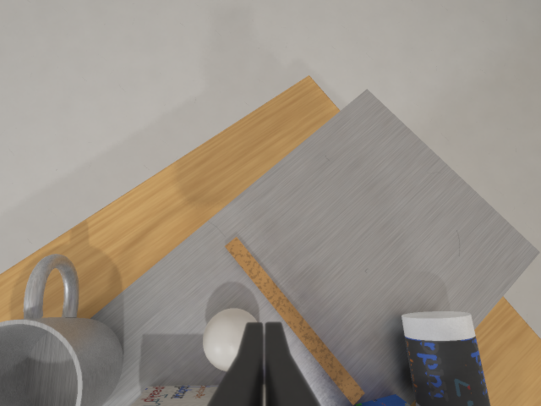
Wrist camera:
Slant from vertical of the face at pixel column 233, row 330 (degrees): 66
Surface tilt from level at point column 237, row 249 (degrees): 0
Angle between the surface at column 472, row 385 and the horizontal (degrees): 11
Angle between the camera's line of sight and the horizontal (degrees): 75
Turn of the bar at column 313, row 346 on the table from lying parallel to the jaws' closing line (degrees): 50
